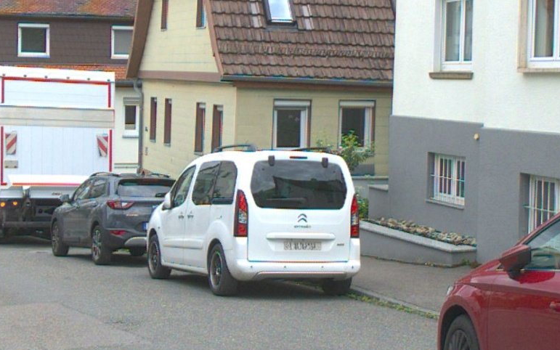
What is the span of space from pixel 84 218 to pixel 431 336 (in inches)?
414

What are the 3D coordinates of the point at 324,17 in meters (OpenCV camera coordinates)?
(0.99, -3.36, 26.25)

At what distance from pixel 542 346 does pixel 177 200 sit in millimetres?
10295

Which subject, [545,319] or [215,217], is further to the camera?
[215,217]

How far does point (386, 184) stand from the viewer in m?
25.3

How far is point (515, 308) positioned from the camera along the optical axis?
6.91m

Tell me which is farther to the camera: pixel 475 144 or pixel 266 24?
pixel 266 24

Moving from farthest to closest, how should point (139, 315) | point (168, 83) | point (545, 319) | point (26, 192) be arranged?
point (168, 83)
point (26, 192)
point (139, 315)
point (545, 319)

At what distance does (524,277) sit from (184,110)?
22.9 m

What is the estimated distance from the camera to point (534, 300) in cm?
678

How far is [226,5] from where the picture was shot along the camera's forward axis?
25626 millimetres

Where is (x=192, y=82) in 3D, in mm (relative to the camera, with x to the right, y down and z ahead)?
(-2125, -2163, 28568)

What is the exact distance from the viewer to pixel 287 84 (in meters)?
25.0

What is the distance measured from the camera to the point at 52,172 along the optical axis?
80.3 feet

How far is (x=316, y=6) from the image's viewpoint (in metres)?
26.3

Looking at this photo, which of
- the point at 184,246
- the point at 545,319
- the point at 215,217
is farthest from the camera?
the point at 184,246

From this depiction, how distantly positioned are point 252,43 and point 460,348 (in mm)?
18224

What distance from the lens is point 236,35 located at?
25285 millimetres

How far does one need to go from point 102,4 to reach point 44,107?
72.5 ft

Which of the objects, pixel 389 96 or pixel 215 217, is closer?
pixel 215 217

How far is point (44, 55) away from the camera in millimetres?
44475

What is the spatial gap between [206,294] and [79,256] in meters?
8.48

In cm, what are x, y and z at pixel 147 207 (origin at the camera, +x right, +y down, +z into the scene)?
(-222, 51, 1955)
